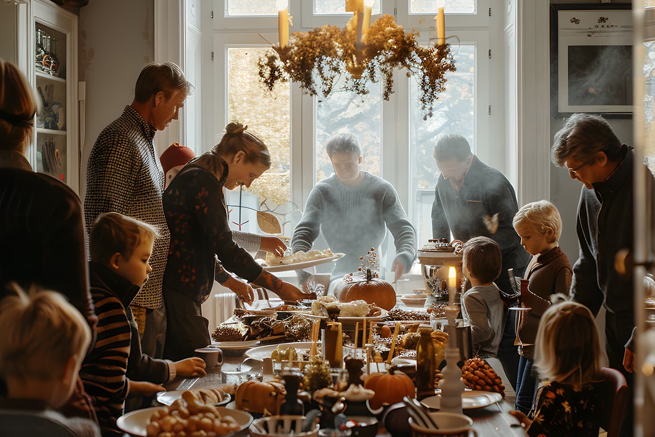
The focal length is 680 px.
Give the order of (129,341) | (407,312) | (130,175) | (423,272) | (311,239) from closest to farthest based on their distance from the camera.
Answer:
(129,341) < (130,175) < (407,312) < (423,272) < (311,239)

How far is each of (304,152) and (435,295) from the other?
1.70 m

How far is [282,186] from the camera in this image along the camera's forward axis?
431cm

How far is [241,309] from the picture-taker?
283cm

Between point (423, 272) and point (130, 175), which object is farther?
point (423, 272)

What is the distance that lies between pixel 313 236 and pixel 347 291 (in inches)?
42.5

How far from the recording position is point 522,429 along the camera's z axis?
1535mm

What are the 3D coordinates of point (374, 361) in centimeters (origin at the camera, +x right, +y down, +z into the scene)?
(15, 45, 213)

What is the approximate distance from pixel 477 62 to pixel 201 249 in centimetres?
248

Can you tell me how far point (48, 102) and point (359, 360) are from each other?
135cm

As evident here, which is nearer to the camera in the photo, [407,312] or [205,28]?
[407,312]

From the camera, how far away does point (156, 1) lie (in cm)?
390

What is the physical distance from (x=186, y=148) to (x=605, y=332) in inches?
90.6

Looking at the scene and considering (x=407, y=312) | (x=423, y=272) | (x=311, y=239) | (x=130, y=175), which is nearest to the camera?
(x=130, y=175)

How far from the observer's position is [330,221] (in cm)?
400

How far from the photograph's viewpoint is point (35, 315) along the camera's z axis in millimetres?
1244

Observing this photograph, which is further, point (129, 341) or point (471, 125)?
point (471, 125)

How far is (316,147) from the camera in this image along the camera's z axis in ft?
14.2

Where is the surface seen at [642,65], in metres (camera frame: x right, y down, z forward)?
(0.60, -0.29, 1.33)

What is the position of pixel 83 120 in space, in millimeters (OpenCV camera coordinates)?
(-1287, -517, 3562)

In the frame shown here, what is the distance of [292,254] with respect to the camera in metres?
3.20

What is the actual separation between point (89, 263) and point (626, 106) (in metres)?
2.91

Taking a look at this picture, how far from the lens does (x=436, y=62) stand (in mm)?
2477
